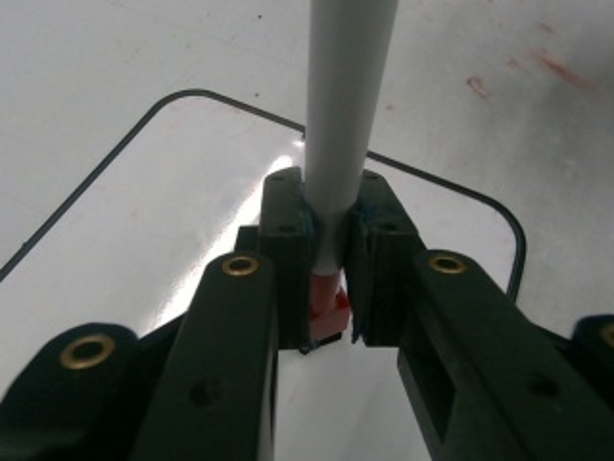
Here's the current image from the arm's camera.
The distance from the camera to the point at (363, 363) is 0.131 m.
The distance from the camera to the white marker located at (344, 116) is 0.071 m.
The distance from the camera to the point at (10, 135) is 0.176 m.
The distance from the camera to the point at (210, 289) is 0.068 m.
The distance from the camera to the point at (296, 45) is 0.212 m.
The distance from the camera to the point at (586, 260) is 0.155 m.
